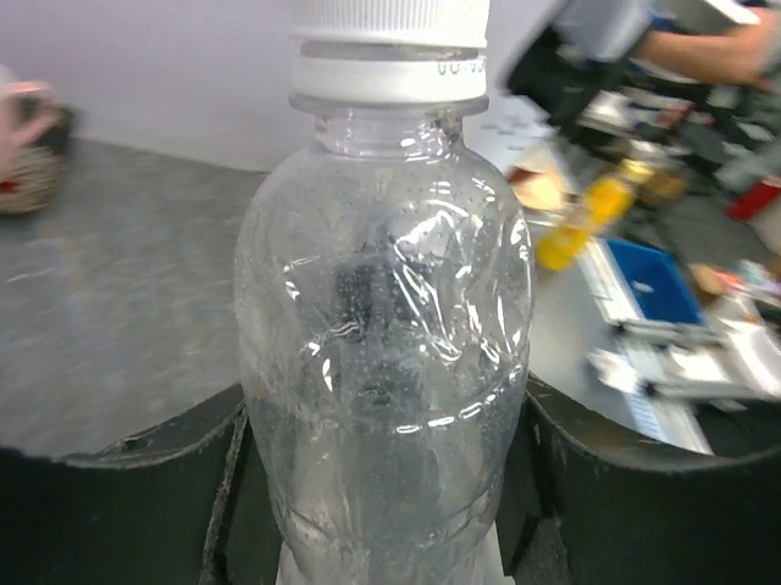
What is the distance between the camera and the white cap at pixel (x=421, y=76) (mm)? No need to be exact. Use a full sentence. The white cap at pixel (x=421, y=76) lies at roughly 63 millimeters from the camera.
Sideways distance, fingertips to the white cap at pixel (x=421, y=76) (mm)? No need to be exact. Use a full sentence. Laterally, the white cap at pixel (x=421, y=76) lies away from the gripper tips by 5 millimeters right.
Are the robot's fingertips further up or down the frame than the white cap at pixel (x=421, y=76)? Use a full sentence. In the frame, the robot's fingertips appear further down.
